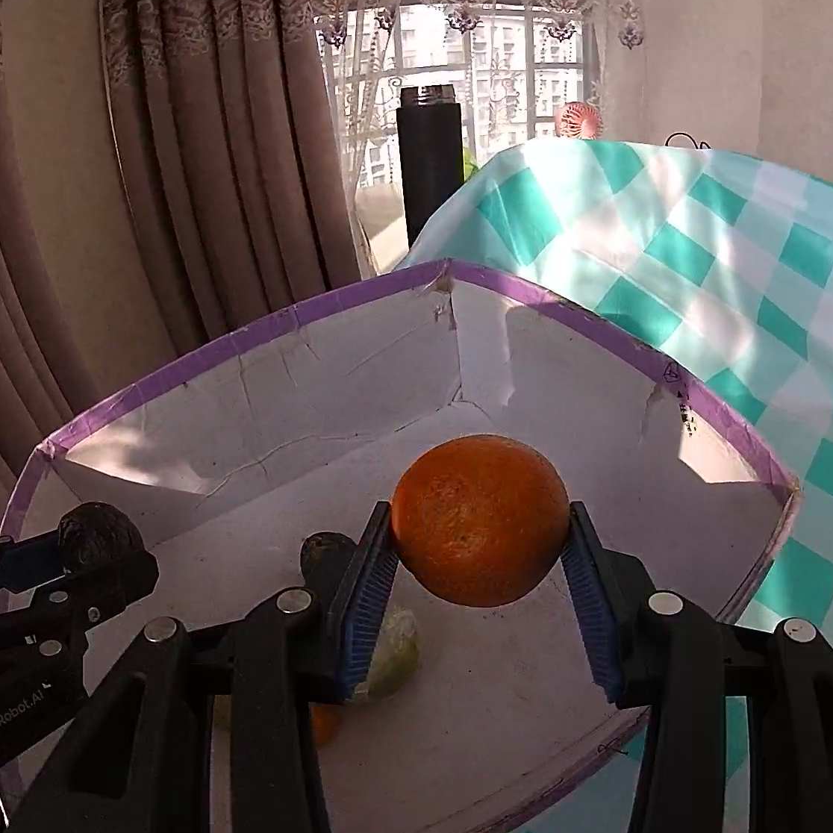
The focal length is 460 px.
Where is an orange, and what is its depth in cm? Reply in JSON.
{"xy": [478, 511], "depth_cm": 10.0}
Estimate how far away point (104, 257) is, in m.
0.459
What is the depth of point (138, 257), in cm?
57.9
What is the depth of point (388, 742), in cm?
17.1
